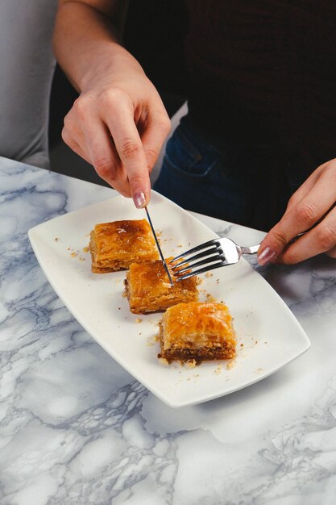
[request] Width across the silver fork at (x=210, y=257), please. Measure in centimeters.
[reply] It's about 2.5 cm across.
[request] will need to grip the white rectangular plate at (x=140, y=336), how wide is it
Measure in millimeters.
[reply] 139 mm, roughly.
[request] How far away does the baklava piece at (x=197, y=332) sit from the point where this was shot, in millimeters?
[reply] 765 mm from the camera.
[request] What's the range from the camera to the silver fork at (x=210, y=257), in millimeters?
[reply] Maybe 839 mm.
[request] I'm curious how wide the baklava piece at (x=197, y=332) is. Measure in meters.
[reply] Close to 0.059 m.
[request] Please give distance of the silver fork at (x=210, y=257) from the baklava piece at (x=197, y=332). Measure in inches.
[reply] roughly 3.8 in
